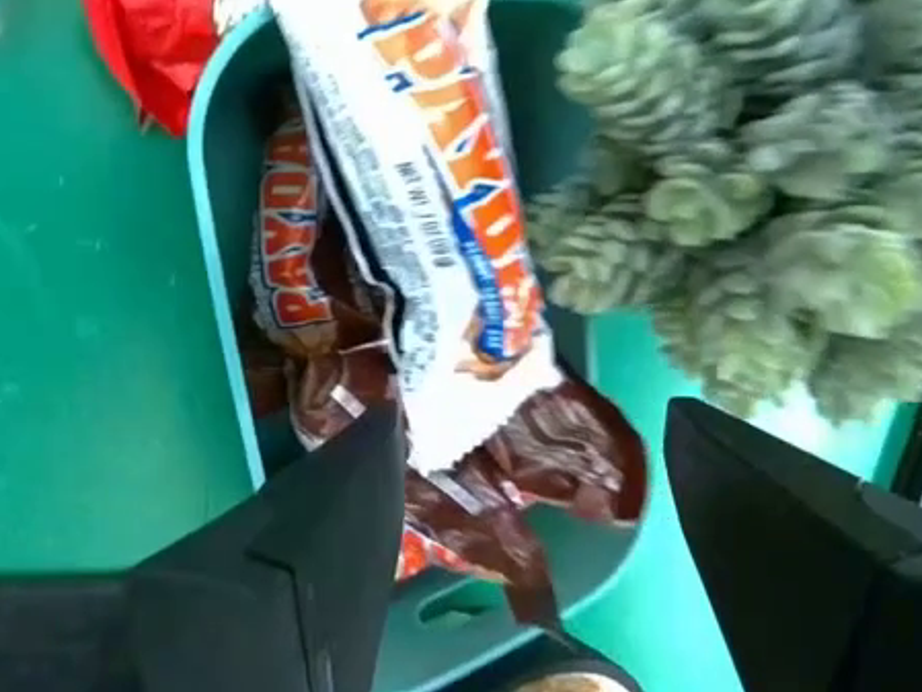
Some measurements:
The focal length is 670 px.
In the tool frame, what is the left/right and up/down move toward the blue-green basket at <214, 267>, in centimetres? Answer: The sideways and vertical offset from the gripper's axis to the blue-green basket at <214, 267> is 5.5 cm to the left and 2.4 cm up.
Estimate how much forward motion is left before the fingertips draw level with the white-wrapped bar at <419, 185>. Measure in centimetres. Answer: Approximately 2.5 cm.
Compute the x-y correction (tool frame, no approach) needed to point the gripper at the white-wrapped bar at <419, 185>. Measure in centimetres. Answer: I'd say 1.9 cm to the left and 3.7 cm up.
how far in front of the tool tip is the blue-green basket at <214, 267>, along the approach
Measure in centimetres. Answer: 1.6 cm or so.
